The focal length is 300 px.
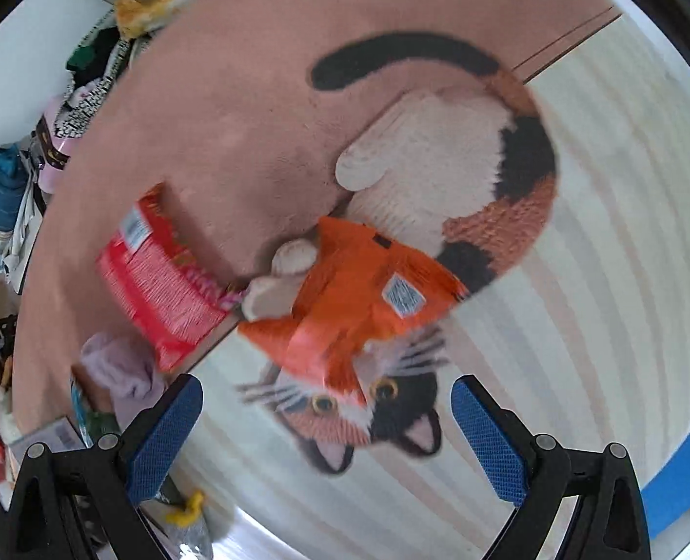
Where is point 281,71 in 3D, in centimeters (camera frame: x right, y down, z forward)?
(-3.6, -12.6, 14.7)

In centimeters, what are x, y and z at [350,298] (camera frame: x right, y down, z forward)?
(0.2, 0.8, 12.4)

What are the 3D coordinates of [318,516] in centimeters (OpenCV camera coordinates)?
(-1.8, 18.9, 18.5)

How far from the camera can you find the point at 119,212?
0.564 feet

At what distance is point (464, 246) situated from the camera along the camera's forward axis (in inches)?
5.83

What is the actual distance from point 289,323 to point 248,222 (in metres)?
0.067

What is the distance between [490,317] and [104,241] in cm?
27.1

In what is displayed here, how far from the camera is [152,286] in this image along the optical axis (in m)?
0.144

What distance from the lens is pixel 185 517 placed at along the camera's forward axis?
194 mm

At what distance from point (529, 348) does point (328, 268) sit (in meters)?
0.127

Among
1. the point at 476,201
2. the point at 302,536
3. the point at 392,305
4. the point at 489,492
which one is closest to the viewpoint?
the point at 392,305

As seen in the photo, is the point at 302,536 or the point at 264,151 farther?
the point at 302,536

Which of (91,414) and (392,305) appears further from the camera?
(91,414)

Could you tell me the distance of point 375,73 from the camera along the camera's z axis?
0.462ft

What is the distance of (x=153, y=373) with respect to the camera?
179 mm

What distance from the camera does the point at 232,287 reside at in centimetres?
16.7

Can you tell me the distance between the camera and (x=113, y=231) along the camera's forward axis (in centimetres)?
17.4

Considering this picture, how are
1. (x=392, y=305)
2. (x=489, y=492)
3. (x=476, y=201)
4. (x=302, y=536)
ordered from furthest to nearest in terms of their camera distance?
(x=302, y=536), (x=489, y=492), (x=476, y=201), (x=392, y=305)

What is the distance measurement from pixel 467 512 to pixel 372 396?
14.3 centimetres

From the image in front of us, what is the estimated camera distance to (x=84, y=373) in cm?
20.1

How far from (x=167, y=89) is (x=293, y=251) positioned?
0.157 meters

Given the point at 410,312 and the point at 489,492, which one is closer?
the point at 410,312

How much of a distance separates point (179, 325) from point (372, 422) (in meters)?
0.128
